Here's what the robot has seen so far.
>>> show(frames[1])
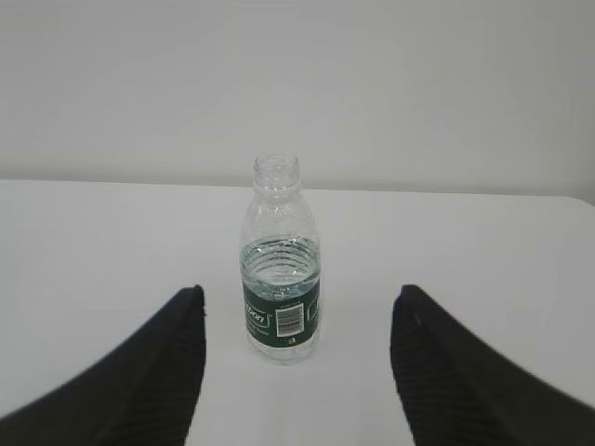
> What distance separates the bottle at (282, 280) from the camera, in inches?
13
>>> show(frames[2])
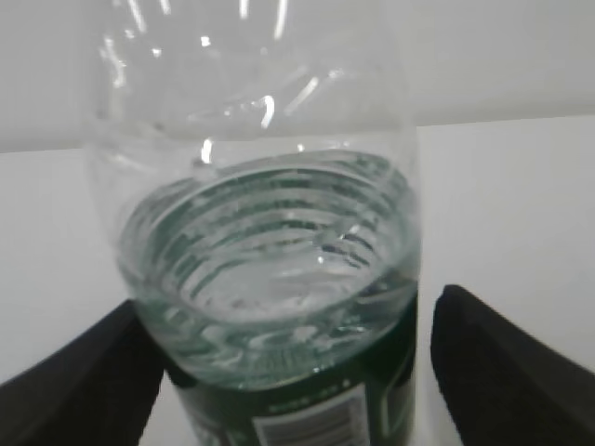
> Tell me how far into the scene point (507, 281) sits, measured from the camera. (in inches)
8
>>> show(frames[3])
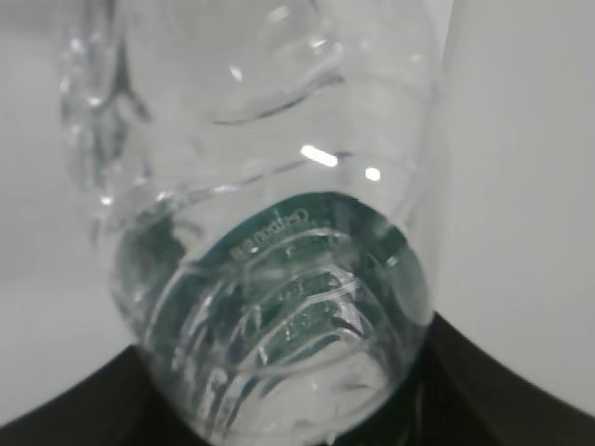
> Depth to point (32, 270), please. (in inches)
10
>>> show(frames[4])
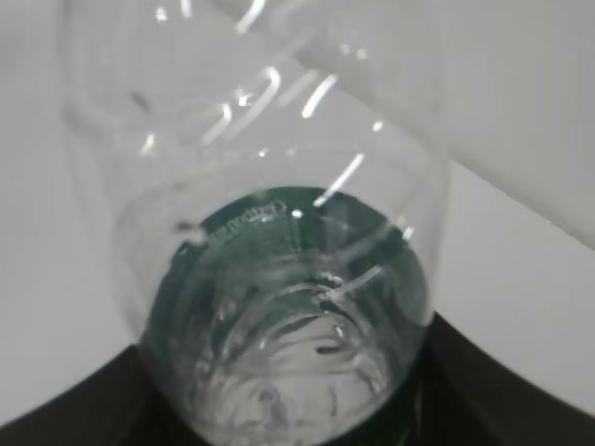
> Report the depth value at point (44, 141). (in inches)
13
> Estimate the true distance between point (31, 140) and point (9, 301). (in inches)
5
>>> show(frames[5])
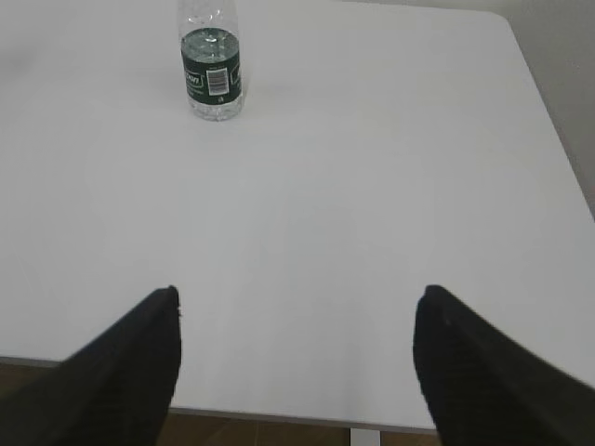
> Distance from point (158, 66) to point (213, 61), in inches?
5
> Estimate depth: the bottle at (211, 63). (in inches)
16
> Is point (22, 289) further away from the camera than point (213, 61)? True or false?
False
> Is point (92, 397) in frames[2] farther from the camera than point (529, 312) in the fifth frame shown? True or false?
False
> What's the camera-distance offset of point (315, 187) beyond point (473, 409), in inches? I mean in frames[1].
21
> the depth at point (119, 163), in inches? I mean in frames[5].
17
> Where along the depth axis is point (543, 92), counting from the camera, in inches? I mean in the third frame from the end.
12
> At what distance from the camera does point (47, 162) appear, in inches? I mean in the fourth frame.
13
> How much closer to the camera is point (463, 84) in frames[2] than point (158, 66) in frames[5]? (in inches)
7
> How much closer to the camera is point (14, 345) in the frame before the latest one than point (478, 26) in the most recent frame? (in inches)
14
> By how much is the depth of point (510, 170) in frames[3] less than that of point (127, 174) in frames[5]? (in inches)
4
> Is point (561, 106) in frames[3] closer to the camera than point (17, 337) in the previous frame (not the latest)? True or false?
False
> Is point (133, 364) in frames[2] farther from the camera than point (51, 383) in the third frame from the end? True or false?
False
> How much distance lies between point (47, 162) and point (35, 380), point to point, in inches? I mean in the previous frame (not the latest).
6
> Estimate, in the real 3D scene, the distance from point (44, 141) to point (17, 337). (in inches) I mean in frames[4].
6
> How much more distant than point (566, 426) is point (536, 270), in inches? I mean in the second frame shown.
5
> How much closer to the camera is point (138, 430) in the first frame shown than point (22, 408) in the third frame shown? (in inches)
7
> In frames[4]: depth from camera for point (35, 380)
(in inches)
10
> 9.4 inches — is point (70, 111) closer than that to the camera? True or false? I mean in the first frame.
False
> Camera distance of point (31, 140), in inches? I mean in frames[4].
13
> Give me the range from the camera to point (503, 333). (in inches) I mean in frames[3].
13
